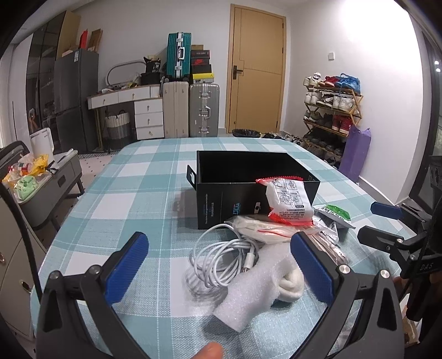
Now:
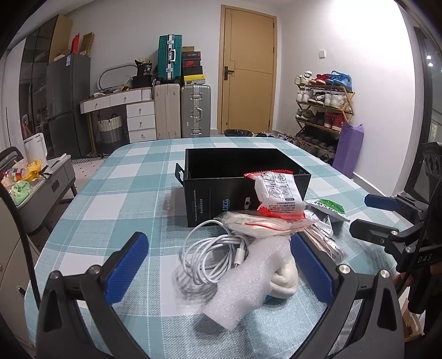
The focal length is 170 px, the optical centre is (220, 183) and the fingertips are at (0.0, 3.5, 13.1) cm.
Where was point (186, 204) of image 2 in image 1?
[198, 207]
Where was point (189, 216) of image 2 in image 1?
[200, 218]
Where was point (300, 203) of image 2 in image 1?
[309, 210]
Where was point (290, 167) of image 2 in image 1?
[299, 172]
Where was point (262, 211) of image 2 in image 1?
[272, 217]
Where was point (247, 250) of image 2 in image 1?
[256, 255]
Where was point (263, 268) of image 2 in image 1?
[272, 274]
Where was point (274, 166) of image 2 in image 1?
[284, 171]
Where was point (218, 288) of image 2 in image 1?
[229, 291]
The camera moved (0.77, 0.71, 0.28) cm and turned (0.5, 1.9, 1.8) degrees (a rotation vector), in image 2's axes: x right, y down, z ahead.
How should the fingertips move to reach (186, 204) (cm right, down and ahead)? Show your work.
In image 1: (198, 207)
Lens distortion: small
With the camera's turn undone = (198, 207) rotated by (-0.5, -1.9, -1.8) degrees = (193, 209)
Parallax in x = 193 - 186 = 7 px, too small to triangulate
Depth ≈ 20.5 cm
Right of the camera = (x - centre x) · depth / focal length = (186 - 220) · 20.5 / 170 = -4.1 cm
Down from the camera = (y - centre y) · depth / focal length = (204 - 183) · 20.5 / 170 = 2.5 cm
Offset = (right, down, depth) - fingertips = (-4.1, 2.5, 20.5) - (0.0, 3.5, 13.1) = (-4.1, -1.0, 7.4) cm
If I closed now, would that point be between the fingertips? no
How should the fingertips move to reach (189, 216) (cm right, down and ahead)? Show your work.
In image 1: (200, 218)
Lens distortion: small
With the camera's turn undone = (200, 218) rotated by (-0.5, -1.9, -1.8) degrees = (195, 220)
Parallax in x = 195 - 189 = 6 px, too small to triangulate
Depth ≈ 21.4 cm
Right of the camera = (x - centre x) · depth / focal length = (189 - 220) · 21.4 / 170 = -3.9 cm
Down from the camera = (y - centre y) · depth / focal length = (216 - 183) · 21.4 / 170 = 4.2 cm
Offset = (right, down, depth) - fingertips = (-3.9, 4.2, 21.4) - (0.0, 3.5, 13.1) = (-3.9, 0.7, 8.3) cm
If I closed now, would that point be between the fingertips? no
